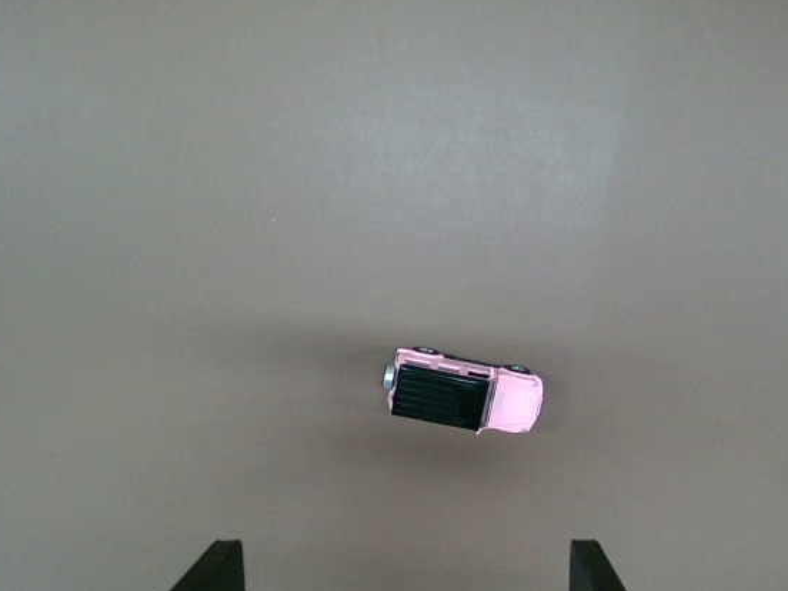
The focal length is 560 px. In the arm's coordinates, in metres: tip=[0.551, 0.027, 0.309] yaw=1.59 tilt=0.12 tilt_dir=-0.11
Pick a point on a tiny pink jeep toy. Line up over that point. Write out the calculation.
Tiny pink jeep toy: pixel (440, 389)
Spot straight below the gripper: (436, 337)
Gap right in the image ≈ 0.003 m
Gap up in the image ≈ -0.030 m
Image right, in the arm's axes = (cos(yaw), sin(yaw)) = (cos(1.59), sin(1.59)) = (-0.019, 1.000)
Image up, in the arm's axes = (-sin(yaw), cos(yaw)) = (-1.000, -0.019)
Move = gap right × image right + gap up × image up = 0.003 × (-0.019, 1.000) + (-0.030) × (-1.000, -0.019) = (0.030, 0.004) m
Target = tip + move = (0.551, 0.027) + (0.030, 0.004) = (0.581, 0.031) m
Distance to move = √(0.030² + 0.004²) = 0.030 m
Lined up before moving (within 0.02 m)? 0.030 ≥ 0.02, so no
